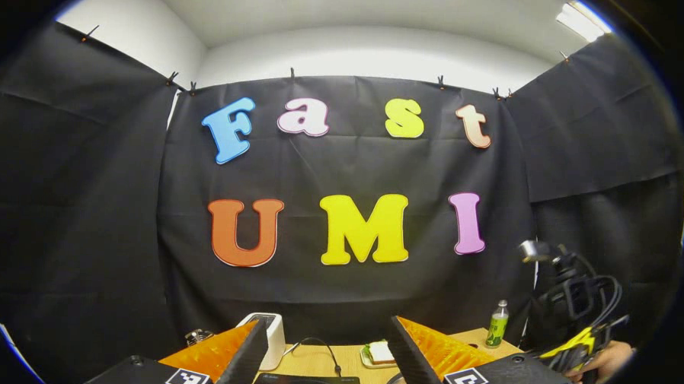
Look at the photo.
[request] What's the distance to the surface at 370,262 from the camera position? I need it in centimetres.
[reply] Depth: 92.2 centimetres.
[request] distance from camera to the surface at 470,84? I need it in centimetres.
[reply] About 122.0 centimetres from the camera.
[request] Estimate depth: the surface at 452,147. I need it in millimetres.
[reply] Maybe 1075 millimetres.
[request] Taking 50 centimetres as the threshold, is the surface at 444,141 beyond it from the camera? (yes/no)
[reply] yes
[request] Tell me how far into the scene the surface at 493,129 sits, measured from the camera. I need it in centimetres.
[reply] It's about 113.0 centimetres away.
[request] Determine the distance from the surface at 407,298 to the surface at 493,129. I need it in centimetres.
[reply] Looks like 110.0 centimetres.
